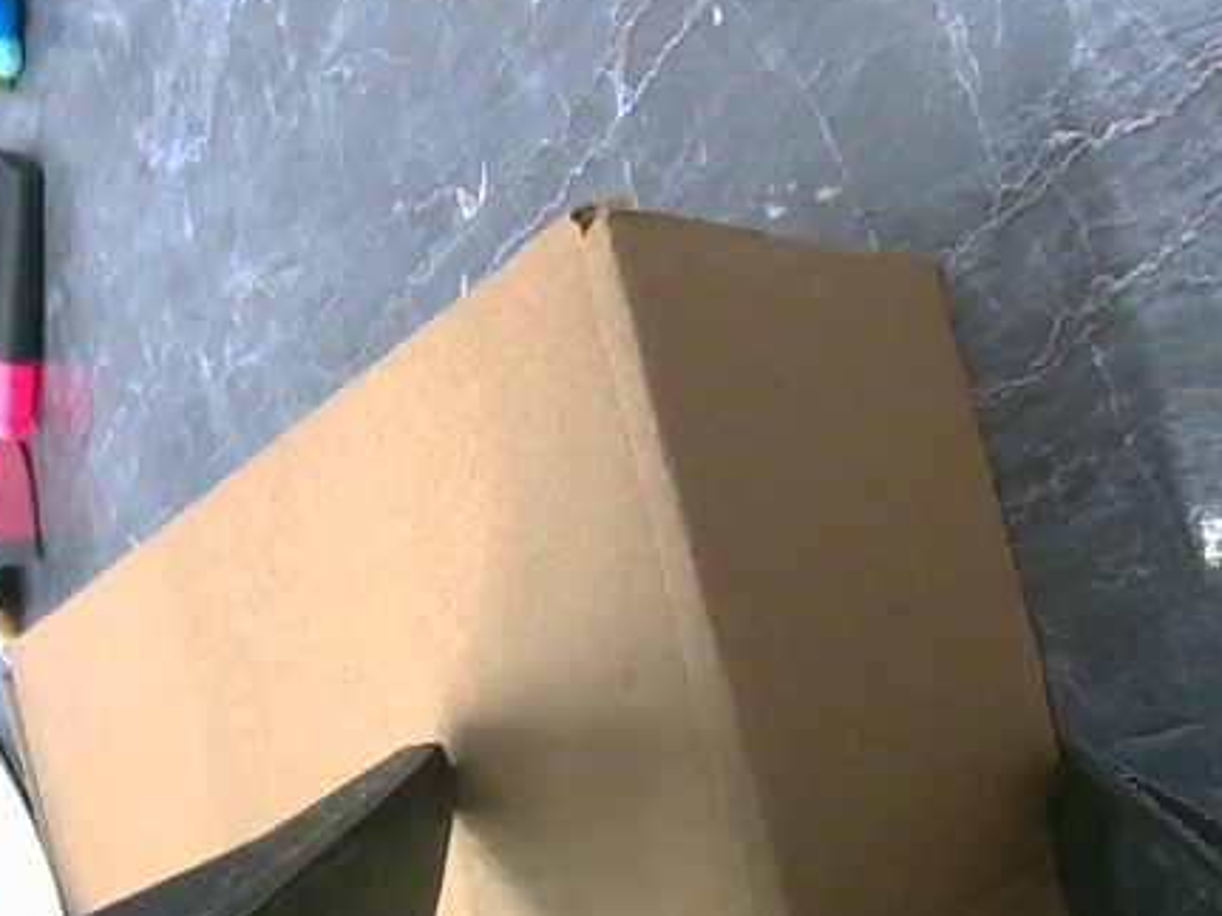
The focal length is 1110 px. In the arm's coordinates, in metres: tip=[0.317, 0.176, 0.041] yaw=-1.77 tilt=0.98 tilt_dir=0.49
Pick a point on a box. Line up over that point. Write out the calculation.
Box: pixel (645, 537)
Where the gripper would land: (754, 773)
Offset right in the image ≈ 0.012 m, after correcting for the viewing angle (in raw pixels, the point is left of the landing spot)
Offset up in the image ≈ 0.035 m
Image right, in the arm's axes = (cos(yaw), sin(yaw)) = (cos(-1.77), sin(-1.77)) = (-0.198, -0.980)
Image up, in the arm's axes = (-sin(yaw), cos(yaw)) = (0.980, -0.198)
Move = offset right * image right + offset up * image up = 0.012 * (-0.198, -0.980) + 0.035 * (0.980, -0.198) = (0.032, -0.019) m
Goal = tip + move = (0.317, 0.176) + (0.032, -0.019) = (0.349, 0.157) m
Distance to move = sqrt(0.032^2 + (-0.019)^2) = 0.037 m
Lined up already (within 0.02 m)? 0.037 >= 0.02, so no
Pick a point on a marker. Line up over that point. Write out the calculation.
Marker: pixel (15, 205)
Where the gripper would land: (754, 773)
Offset right in the image ≈ -0.376 m
Offset up in the image ≈ 0.125 m
Image right, in the arm's axes = (cos(yaw), sin(yaw)) = (cos(-1.77), sin(-1.77)) = (-0.198, -0.980)
Image up, in the arm's axes = (-sin(yaw), cos(yaw)) = (0.980, -0.198)
Move = offset right * image right + offset up * image up = -0.376 * (-0.198, -0.980) + 0.125 * (0.980, -0.198) = (0.197, 0.344) m
Goal = tip + move = (0.317, 0.176) + (0.197, 0.344) = (0.514, 0.520) m
Distance to move = sqrt(0.197^2 + 0.344^2) = 0.396 m
Lined up already (within 0.02 m)? 0.396 >= 0.02, so no
